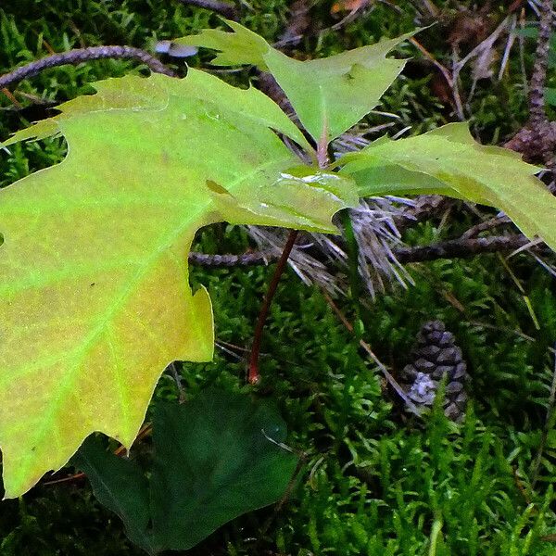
nearest to cam (the dark green leaf at 194,471|the twig at 400,254) ... the dark green leaf
larger camera distance the plant stem at 267,306 or the small pine cone at 434,370 ... the small pine cone
the lobed leaf at 315,79 z distance from camera ... 14 in
the small pine cone at 434,370 breadth ... 1 in
